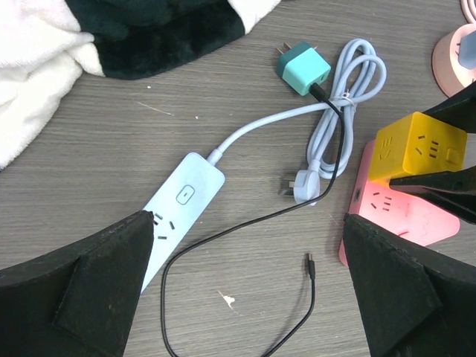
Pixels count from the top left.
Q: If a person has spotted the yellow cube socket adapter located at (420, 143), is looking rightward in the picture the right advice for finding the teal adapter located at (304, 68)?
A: No
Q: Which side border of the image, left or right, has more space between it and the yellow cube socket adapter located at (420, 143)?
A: Left
